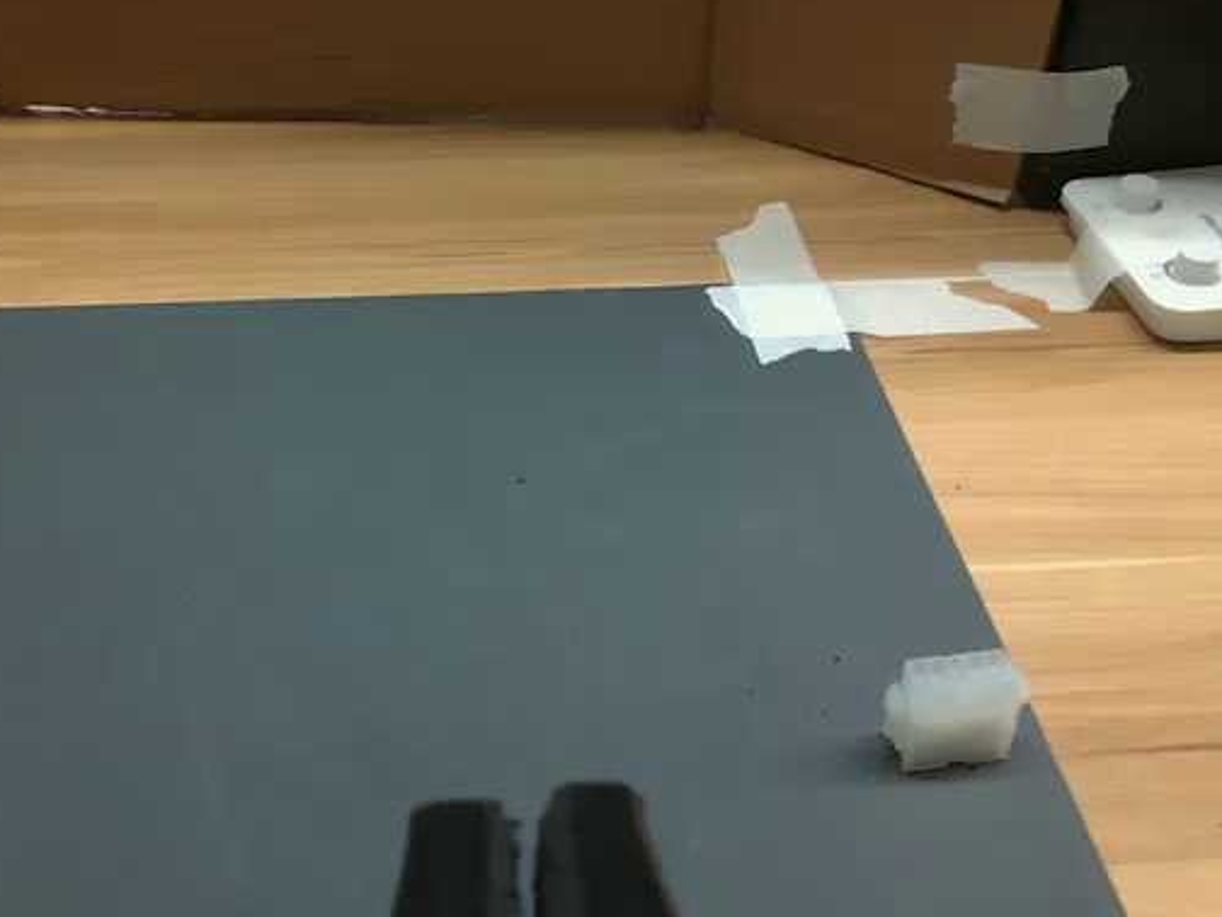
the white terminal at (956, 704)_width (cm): 3.0
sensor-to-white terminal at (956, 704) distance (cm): 32.2
